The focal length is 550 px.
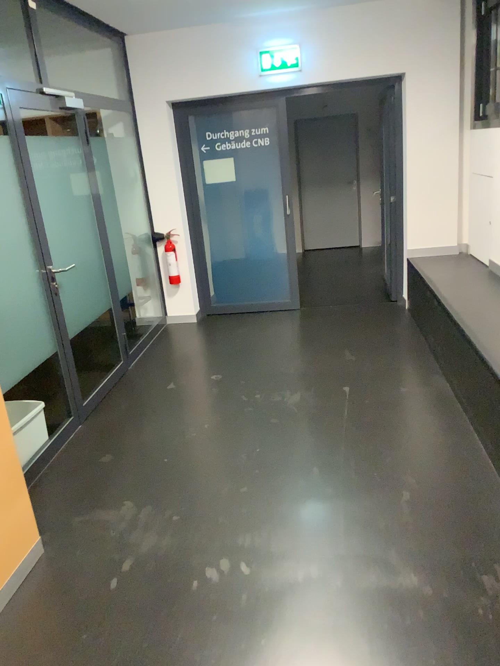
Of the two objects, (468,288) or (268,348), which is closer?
(468,288)

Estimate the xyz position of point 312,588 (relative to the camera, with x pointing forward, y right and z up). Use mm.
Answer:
(2047, 236, -973)

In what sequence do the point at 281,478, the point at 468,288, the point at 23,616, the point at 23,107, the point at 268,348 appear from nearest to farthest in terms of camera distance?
the point at 23,616 → the point at 281,478 → the point at 23,107 → the point at 468,288 → the point at 268,348

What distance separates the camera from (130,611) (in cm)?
202

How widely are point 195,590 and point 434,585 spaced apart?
0.88 metres

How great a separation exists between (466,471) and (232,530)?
3.79 ft

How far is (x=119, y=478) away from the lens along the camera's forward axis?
2893 millimetres

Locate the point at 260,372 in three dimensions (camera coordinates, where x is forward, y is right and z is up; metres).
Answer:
(4.10, 0.09, -0.34)

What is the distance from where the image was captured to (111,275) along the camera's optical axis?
168 inches

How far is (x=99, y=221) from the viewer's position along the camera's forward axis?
4.11 m

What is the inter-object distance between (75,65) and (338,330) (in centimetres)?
289

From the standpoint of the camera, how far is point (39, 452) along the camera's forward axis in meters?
3.03

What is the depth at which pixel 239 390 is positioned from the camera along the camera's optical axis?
3828 mm

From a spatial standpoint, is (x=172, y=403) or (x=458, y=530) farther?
(x=172, y=403)

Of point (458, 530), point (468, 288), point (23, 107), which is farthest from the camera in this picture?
point (468, 288)

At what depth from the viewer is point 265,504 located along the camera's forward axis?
256 centimetres

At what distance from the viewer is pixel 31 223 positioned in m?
3.01

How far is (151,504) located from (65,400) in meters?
1.16

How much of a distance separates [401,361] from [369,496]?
5.38 ft

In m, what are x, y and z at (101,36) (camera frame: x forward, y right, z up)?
(4.41, -1.18, 2.31)

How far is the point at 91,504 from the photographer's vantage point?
2.69m

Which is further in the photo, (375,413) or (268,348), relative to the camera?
(268,348)

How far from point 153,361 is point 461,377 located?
2378 millimetres
